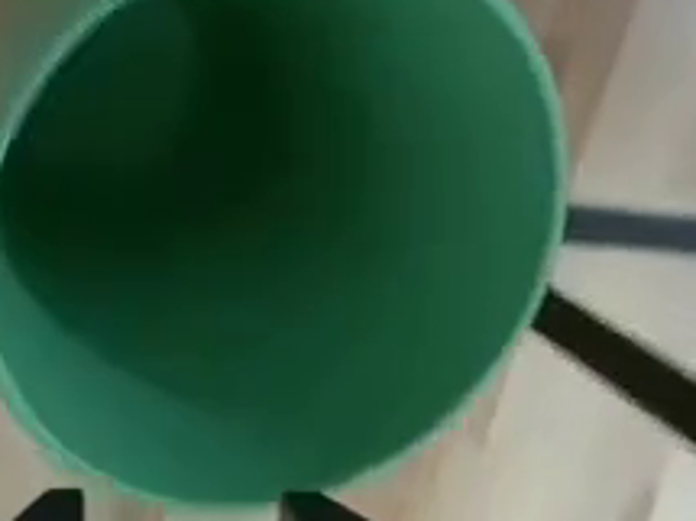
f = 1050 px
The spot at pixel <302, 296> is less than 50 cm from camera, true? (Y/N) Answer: Y
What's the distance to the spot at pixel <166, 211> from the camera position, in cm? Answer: ~25.7 cm
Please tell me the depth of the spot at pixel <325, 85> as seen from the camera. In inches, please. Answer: ~8.5 in
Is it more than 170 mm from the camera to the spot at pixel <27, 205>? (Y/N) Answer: Y
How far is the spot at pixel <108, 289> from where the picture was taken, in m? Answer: ~0.224 m
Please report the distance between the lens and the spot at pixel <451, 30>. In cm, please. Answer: ~16.1 cm
